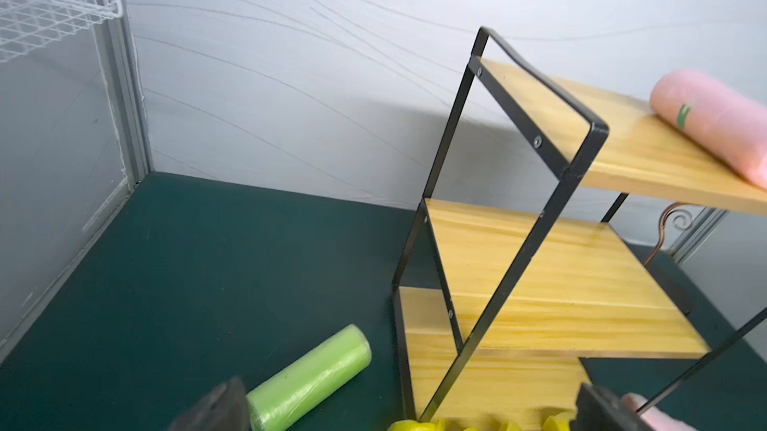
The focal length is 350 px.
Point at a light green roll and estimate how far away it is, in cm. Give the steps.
Pixel: (280, 401)
Edge pixels: (292, 363), (321, 401)
Size in the image = sqrt((321 - 292)^2 + (401 - 363)^2) = 48 px
Real size ≈ 4.9 cm
Depth = focal length * real size / size in the image = 350 * 4.9 / 48 = 35.7 cm
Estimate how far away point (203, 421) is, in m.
0.079
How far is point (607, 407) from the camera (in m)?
0.082
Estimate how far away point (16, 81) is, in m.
0.377
